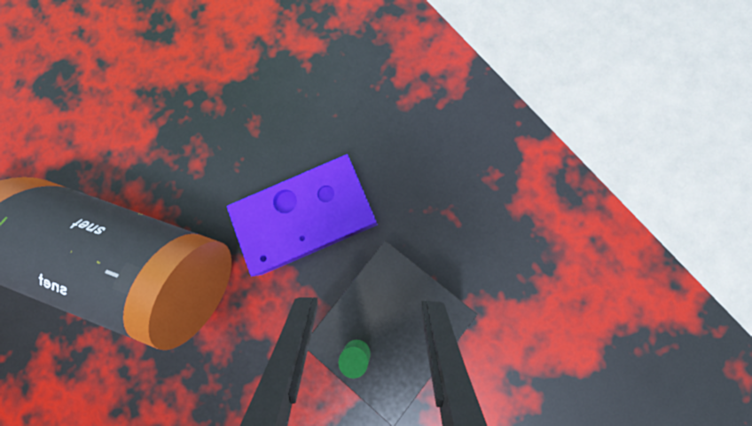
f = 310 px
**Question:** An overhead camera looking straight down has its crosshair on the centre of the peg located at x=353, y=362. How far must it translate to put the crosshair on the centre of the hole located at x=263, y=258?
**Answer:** approx. 0.08 meters

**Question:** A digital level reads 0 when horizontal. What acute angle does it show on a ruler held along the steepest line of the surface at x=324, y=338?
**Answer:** approx. 0 degrees

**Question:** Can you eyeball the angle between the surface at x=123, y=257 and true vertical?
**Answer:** approx. 66 degrees

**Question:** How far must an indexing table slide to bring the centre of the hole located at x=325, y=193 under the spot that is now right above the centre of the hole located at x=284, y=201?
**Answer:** approx. 0.03 meters

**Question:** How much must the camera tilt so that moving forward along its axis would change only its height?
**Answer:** approx. 9 degrees

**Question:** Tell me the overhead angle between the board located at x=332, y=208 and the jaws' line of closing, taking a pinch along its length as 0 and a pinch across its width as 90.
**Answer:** approx. 25 degrees

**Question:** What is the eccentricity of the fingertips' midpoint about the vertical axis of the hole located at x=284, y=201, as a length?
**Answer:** approx. 0.09 meters

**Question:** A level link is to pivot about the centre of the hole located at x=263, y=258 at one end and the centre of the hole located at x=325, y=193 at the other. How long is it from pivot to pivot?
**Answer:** approx. 0.06 meters

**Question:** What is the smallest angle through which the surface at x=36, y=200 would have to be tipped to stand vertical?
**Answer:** approx. 43 degrees

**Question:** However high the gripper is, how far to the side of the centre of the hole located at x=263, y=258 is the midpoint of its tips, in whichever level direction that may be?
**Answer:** approx. 0.08 meters

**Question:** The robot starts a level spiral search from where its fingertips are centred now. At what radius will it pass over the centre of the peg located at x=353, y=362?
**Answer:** approx. 0.04 meters

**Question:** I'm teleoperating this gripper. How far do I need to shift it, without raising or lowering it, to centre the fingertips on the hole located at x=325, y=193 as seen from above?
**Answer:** approx. 0.07 meters

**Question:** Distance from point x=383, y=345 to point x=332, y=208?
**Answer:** approx. 0.09 meters

